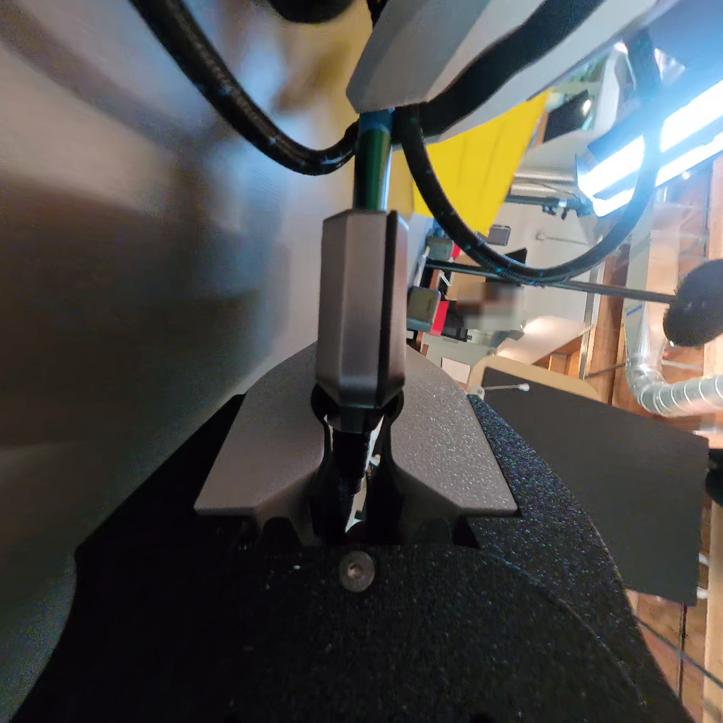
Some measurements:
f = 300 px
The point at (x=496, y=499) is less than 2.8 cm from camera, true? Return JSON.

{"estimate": false}

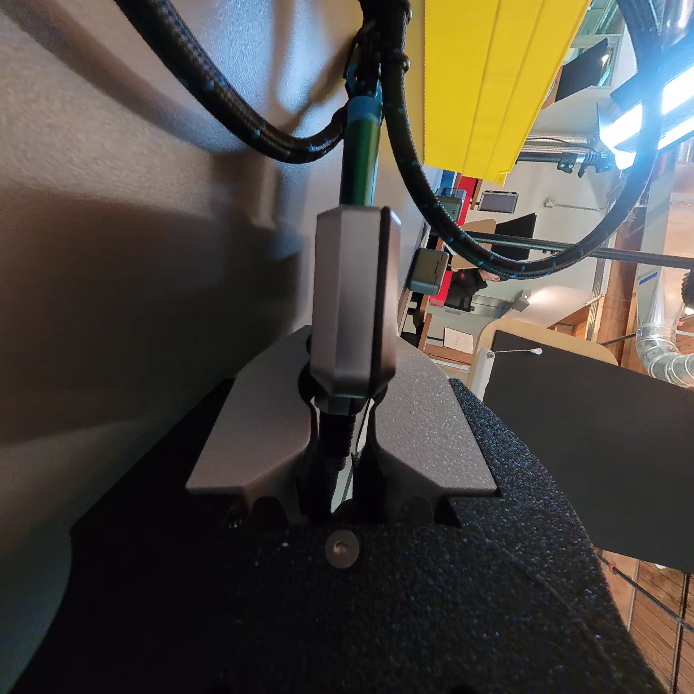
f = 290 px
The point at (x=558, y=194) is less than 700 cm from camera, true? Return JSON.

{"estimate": true}

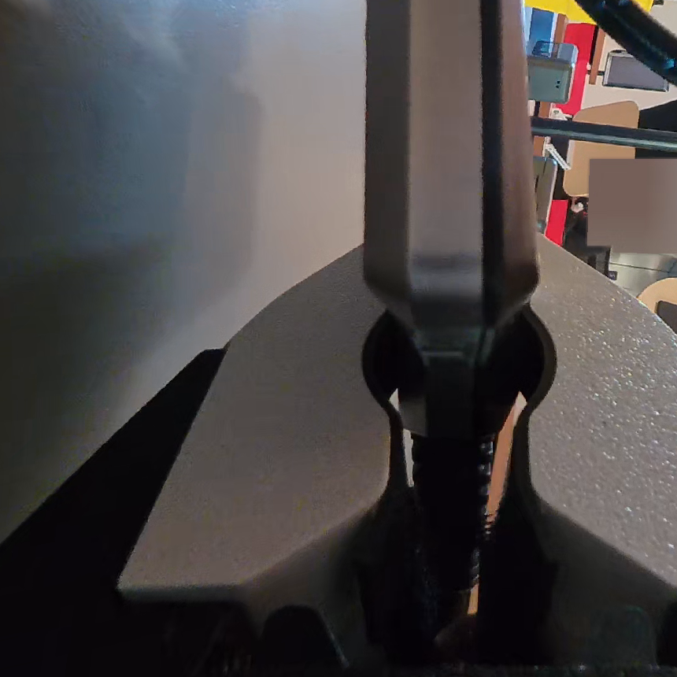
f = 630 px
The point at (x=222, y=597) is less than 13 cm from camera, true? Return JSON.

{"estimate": true}

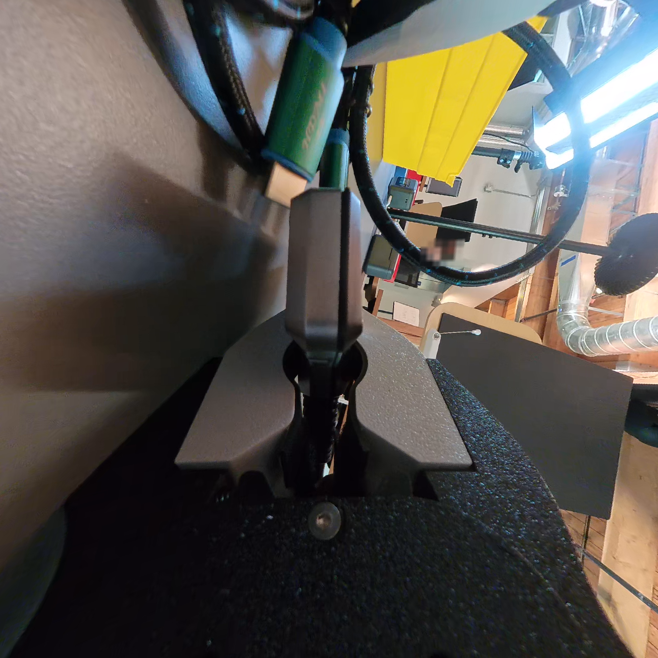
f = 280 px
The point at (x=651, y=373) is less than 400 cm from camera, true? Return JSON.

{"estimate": true}

